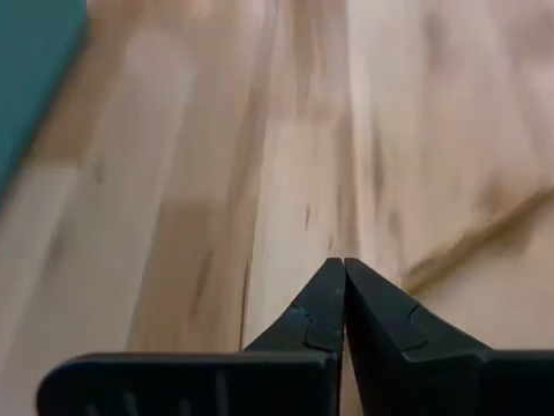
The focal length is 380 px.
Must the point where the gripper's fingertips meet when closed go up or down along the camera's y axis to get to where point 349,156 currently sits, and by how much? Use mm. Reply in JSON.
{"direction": "up", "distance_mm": 45}

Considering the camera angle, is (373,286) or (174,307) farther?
(174,307)

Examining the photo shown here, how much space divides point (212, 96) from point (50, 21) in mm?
90

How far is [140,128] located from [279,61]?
3.35 inches

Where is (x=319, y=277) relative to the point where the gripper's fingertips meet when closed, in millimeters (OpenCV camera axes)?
(-10, -3, -19)

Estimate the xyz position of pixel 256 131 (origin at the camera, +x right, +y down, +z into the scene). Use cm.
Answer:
(-1.0, -3.9, 19.1)

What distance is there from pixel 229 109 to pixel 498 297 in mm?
154

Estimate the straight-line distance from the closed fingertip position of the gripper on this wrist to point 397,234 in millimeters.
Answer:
58

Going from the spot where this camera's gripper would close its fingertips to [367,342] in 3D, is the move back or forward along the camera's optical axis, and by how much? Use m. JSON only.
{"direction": "back", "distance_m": 0.032}

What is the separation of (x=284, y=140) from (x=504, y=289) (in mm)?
118

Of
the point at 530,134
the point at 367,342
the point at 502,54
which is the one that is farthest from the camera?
the point at 502,54

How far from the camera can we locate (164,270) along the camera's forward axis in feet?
0.519

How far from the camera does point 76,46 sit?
230 millimetres

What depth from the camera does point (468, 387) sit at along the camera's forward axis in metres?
0.038

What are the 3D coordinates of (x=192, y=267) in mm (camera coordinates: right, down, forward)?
(-35, 25, 158)

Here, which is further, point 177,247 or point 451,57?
point 451,57

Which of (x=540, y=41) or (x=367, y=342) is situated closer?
(x=367, y=342)

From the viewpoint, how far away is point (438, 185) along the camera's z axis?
0.166 metres

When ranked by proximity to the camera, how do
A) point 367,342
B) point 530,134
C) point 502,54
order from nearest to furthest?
point 367,342 < point 530,134 < point 502,54

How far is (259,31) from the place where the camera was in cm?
22.9

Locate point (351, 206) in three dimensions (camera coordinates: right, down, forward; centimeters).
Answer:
(3.3, -0.1, 16.5)

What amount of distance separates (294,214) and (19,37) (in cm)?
15.1

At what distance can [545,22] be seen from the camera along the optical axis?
21.5 centimetres

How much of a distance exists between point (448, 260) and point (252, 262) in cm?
8.1

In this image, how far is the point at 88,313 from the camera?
0.152m

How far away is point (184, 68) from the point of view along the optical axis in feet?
0.714

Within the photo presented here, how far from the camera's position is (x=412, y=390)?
0.174 ft
